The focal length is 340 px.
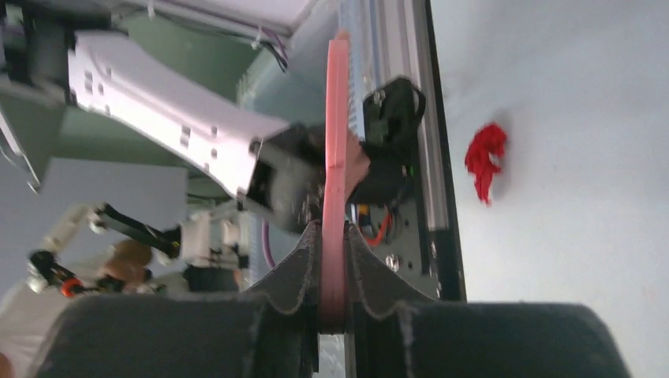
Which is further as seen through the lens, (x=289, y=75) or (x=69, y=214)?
(x=69, y=214)

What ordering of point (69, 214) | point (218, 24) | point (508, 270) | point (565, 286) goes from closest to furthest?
point (565, 286), point (508, 270), point (218, 24), point (69, 214)

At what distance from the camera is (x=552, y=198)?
227 mm

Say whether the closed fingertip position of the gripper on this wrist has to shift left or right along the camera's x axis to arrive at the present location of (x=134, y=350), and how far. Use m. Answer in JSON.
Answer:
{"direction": "left", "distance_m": 0.017}

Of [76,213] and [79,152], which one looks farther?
[79,152]

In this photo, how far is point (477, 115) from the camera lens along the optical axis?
0.914ft

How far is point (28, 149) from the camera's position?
483 millimetres

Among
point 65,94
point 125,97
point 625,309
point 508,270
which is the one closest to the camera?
point 625,309

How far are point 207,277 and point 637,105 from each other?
104.8cm

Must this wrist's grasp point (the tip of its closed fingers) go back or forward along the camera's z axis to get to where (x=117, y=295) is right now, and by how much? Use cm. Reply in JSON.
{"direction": "back", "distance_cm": 11.5}

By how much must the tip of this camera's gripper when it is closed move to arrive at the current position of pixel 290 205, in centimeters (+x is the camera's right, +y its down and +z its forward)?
(-3.5, -0.4, 11.9)

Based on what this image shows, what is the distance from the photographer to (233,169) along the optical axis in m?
0.276

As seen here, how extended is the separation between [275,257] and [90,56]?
42.1 cm

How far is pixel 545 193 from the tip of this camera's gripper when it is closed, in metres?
0.166

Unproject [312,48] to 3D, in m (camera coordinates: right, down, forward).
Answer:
(-0.039, -0.223, 0.536)

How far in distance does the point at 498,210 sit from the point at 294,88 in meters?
0.430

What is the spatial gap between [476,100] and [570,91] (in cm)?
7.2

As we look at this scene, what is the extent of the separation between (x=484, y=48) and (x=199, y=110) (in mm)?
239

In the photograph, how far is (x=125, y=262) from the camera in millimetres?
972

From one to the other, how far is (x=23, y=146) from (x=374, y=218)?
499 millimetres

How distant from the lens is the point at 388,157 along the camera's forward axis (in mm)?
329

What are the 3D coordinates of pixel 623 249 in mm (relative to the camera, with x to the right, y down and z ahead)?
(165, 35, 193)

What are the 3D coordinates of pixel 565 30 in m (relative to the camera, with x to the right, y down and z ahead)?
(0.151, -0.106, 0.224)

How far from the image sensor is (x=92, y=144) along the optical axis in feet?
5.718

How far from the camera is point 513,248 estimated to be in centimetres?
24.9

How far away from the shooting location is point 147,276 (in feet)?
3.326

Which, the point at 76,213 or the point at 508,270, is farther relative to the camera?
the point at 76,213
